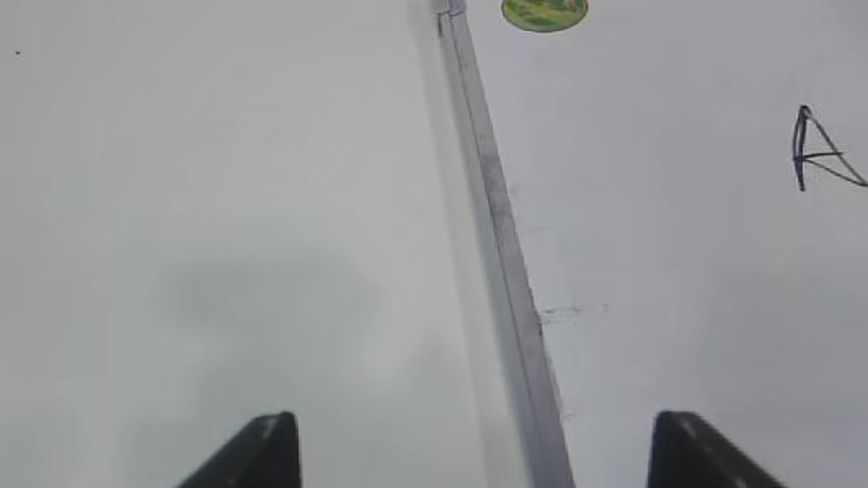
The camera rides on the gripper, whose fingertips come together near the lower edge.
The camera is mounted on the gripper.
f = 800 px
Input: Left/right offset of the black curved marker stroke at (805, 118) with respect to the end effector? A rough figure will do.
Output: 188 mm to the right
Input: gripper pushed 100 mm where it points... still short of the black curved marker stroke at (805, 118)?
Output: yep
